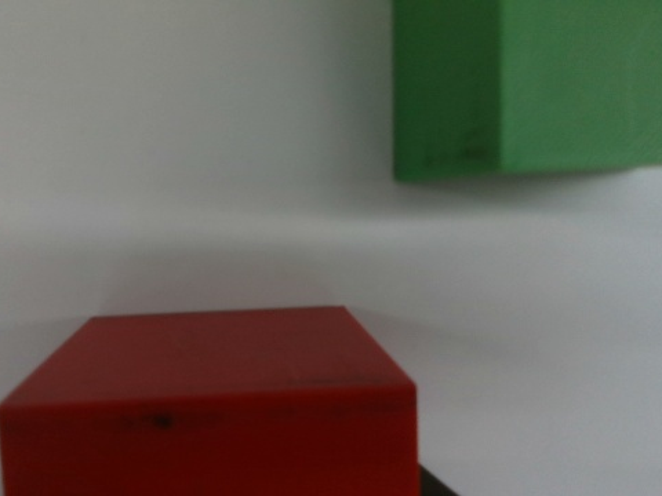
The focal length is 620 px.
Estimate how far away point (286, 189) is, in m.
0.131
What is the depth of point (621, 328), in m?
0.134
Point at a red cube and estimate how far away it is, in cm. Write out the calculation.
Pixel: (211, 401)
Edge pixels: (2, 401), (415, 401)
Apparent size = 415 - 2 = 413 px
True size ~ 5.5 cm
Depth = focal length * true size / apparent size = 620 * 5.5 / 413 = 8.3 cm
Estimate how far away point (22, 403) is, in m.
0.083
